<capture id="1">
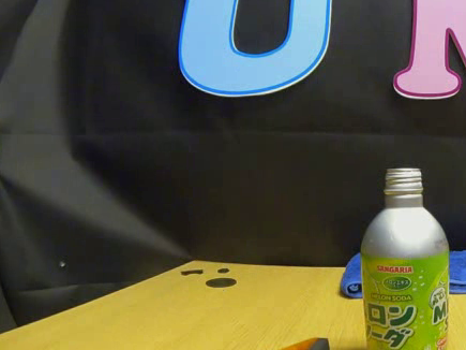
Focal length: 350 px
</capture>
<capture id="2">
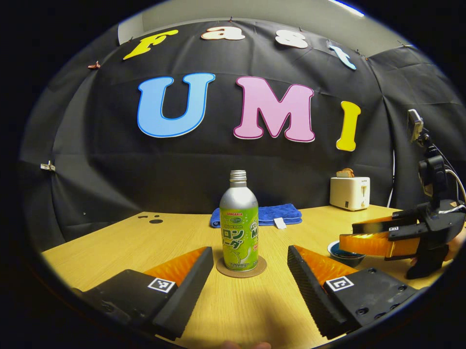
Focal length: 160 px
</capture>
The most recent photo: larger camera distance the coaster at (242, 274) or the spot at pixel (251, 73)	the spot at pixel (251, 73)
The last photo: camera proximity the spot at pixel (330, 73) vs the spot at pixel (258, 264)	the spot at pixel (258, 264)
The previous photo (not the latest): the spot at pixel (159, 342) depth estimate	35.6 cm
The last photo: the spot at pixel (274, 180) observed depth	60.9 cm
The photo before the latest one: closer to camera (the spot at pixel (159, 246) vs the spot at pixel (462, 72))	the spot at pixel (462, 72)
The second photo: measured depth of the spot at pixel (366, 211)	46.7 cm
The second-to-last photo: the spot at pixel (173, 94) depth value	64.0 cm
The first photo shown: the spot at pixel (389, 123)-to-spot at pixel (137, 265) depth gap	21.1 cm
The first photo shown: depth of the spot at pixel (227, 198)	63.8 cm
